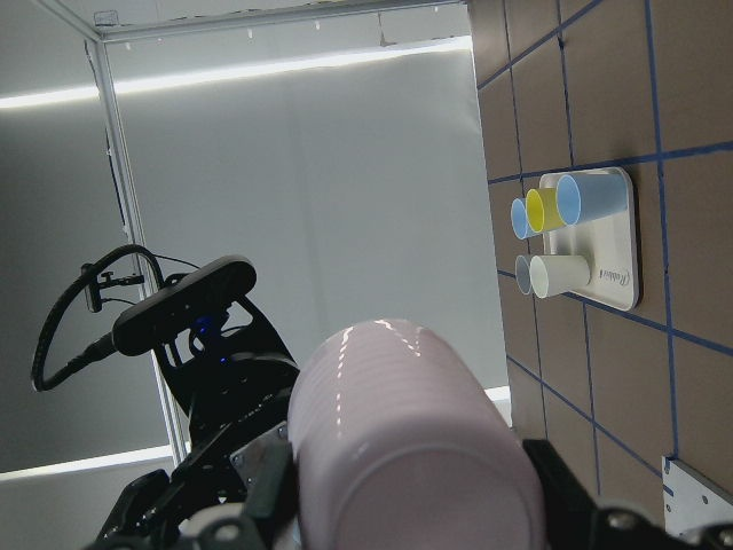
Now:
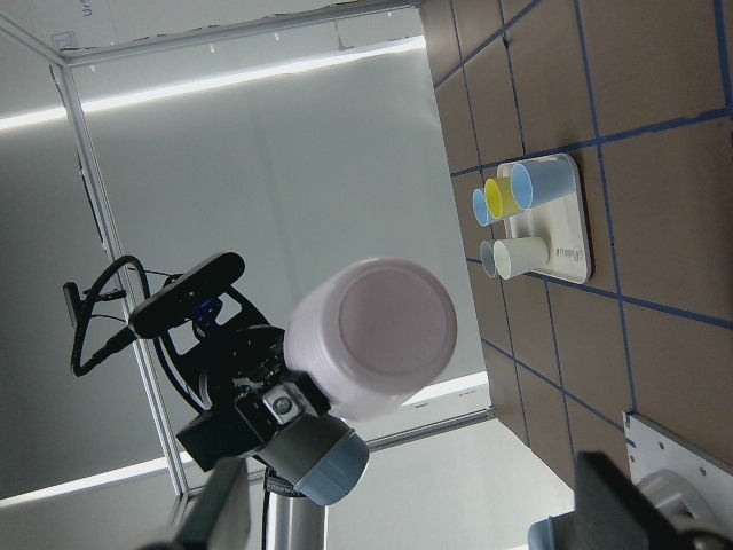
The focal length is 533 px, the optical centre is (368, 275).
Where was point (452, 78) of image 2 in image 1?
[499, 79]
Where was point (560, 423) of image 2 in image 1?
[587, 456]
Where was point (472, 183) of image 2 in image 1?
[512, 193]
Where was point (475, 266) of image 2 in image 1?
[508, 280]
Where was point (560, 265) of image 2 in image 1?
[603, 288]
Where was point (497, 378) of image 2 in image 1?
[521, 399]
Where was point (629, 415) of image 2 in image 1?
[669, 460]
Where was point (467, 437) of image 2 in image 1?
hidden
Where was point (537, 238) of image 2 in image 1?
[579, 257]
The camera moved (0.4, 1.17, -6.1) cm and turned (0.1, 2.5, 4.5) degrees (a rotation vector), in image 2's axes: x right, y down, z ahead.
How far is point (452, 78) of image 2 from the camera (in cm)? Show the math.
In image 1: (499, 79)
Lens distortion: small
Corrected for the turn = (499, 79) rotated by (-0.1, -2.5, -4.5) degrees = (459, 73)
Disparity in x = 459 - 452 = 7 px, too small to triangulate
Depth by eye ~ 128.4 cm
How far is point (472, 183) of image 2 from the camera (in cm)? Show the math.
In image 1: (512, 193)
Lens distortion: small
Corrected for the turn = (512, 193) rotated by (-0.1, -2.5, -4.5) degrees = (481, 185)
Disparity in x = 481 - 472 = 9 px, too small to triangulate
Depth by eye ~ 132.1 cm
